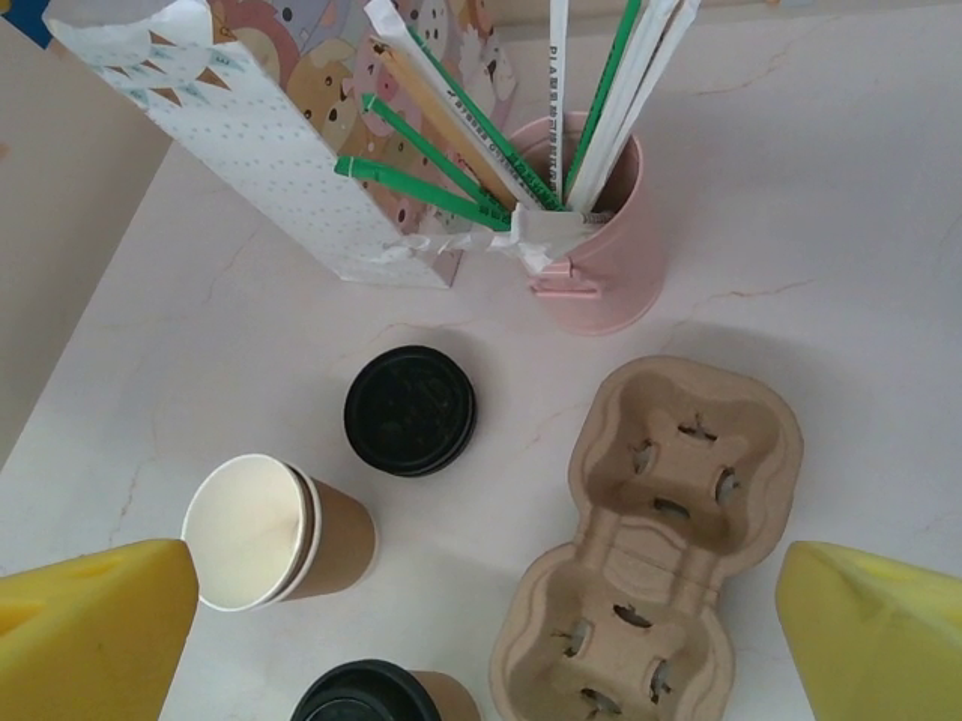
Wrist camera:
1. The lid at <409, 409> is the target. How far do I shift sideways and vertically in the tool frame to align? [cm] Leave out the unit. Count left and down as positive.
+5.3, +14.7
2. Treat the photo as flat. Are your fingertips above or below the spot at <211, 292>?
below
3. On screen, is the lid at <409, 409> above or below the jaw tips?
above
